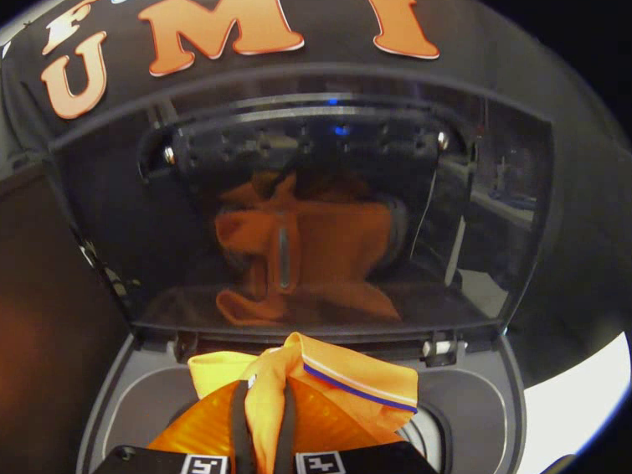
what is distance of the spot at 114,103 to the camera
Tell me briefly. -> Estimated at 494 mm.
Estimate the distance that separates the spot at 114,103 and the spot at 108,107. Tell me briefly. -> Estimated: 27 mm.
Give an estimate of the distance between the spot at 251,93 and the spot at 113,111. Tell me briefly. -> It's about 400 mm.
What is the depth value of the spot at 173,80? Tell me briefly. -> I'd estimate 492 mm.
